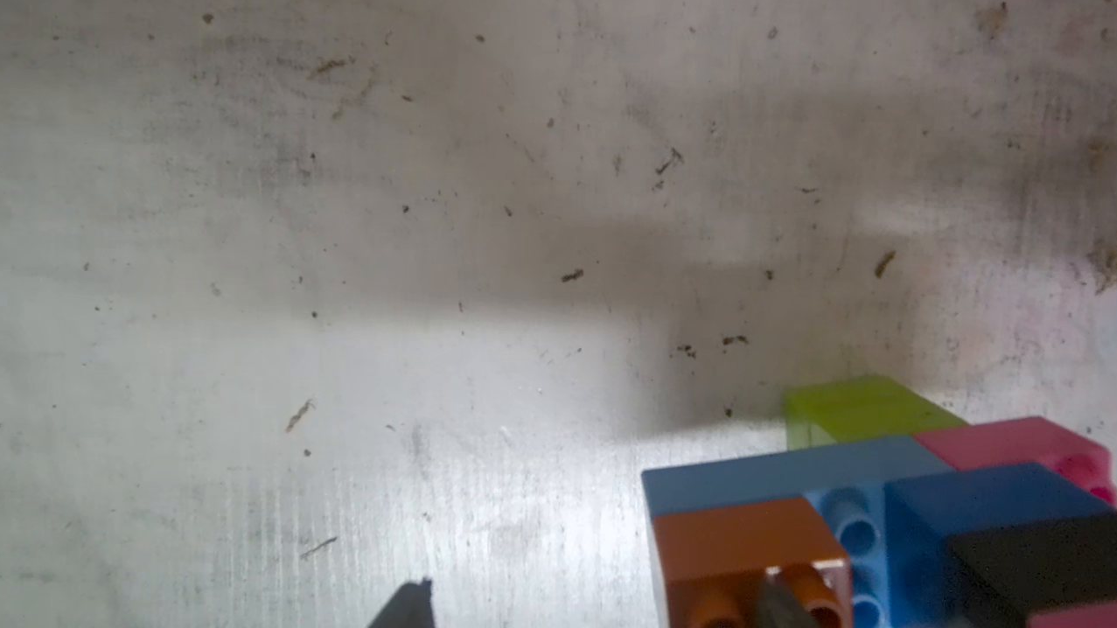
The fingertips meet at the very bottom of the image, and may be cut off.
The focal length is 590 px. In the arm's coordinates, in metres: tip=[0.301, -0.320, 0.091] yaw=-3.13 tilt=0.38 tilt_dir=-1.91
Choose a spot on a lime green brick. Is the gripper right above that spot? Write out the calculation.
Lime green brick: at (852, 410)
Where the gripper would land: (559, 438)
Gap right in the image ≈ 0.079 m
Gap up in the image ≈ 0.010 m
Image right, in the arm's axes = (cos(yaw), sin(yaw)) = (cos(-3.13), sin(-3.13)) = (-1.000, -0.012)
Image up, in the arm's axes = (-sin(yaw), cos(yaw)) = (0.012, -1.000)
Move = gap right × image right + gap up × image up = 0.079 × (-1.000, -0.012) + 0.010 × (0.012, -1.000) = (-0.079, -0.011) m
New position = tip + move = (0.301, -0.320) + (-0.079, -0.011) = (0.222, -0.331) m
Length of the move = √((-0.079)² + (-0.011)²) = 0.080 m
Lined up (within 0.02 m)? 0.080 ≥ 0.02, so no
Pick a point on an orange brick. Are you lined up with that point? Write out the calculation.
Orange brick: at (723, 549)
Where the gripper would land: (559, 438)
Gap right in the image ≈ 0.023 m
Gap up in the image ≈ 0.006 m (as if seen from straight overhead; perspective puts the point's pixel below the landing spot)
Image right, in the arm's axes = (cos(yaw), sin(yaw)) = (cos(-3.13), sin(-3.13)) = (-1.000, -0.012)
Image up, in the arm's axes = (-sin(yaw), cos(yaw)) = (0.012, -1.000)
Move = gap right × image right + gap up × image up = 0.023 × (-1.000, -0.012) + 0.006 × (0.012, -1.000) = (-0.023, -0.006) m
New position = tip + move = (0.301, -0.320) + (-0.023, -0.006) = (0.278, -0.326) m
Length of the move = √((-0.023)² + (-0.006)²) = 0.024 m
Lined up (within 0.02 m)? 0.024 ≥ 0.02, so no
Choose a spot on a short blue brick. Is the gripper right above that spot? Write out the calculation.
Short blue brick: at (962, 501)
Where the gripper would land: (559, 438)
Gap right in the image ≈ 0.069 m
Gap up in the image ≈ 0.011 m (as if seen from straight overhead; perspective puts the point's pixel below the landing spot)
Image right, in the arm's axes = (cos(yaw), sin(yaw)) = (cos(-3.13), sin(-3.13)) = (-1.000, -0.012)
Image up, in the arm's axes = (-sin(yaw), cos(yaw)) = (0.012, -1.000)
Move = gap right × image right + gap up × image up = 0.069 × (-1.000, -0.012) + 0.011 × (0.012, -1.000) = (-0.069, -0.012) m
New position = tip + move = (0.301, -0.320) + (-0.069, -0.012) = (0.232, -0.332) m
Length of the move = √((-0.069)² + (-0.012)²) = 0.070 m
Lined up (within 0.02 m)? 0.070 ≥ 0.02, so no
